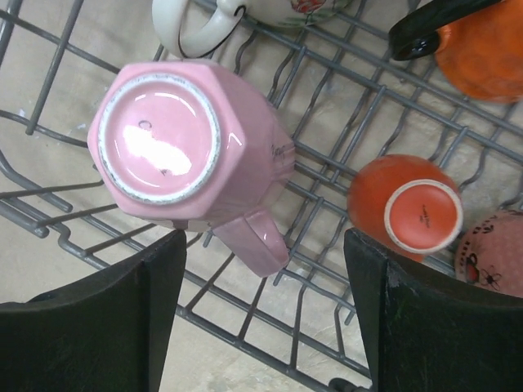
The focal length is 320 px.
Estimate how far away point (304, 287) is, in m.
0.24
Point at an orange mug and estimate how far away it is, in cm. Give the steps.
Pixel: (404, 202)
Opposite edges: (359, 173), (457, 234)
Size in pixels = √((457 - 359)² + (234 - 173)²) = 115 px
Actual size ≈ 6.2 cm
Distance from the camera = focal length · actual size / size in pixels = 320 · 6.2 / 115 = 17.3 cm
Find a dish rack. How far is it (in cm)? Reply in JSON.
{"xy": [407, 110], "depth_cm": 21.2}
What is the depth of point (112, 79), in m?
0.24
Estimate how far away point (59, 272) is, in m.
0.27
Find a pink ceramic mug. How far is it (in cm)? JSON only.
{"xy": [191, 149], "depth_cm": 11.3}
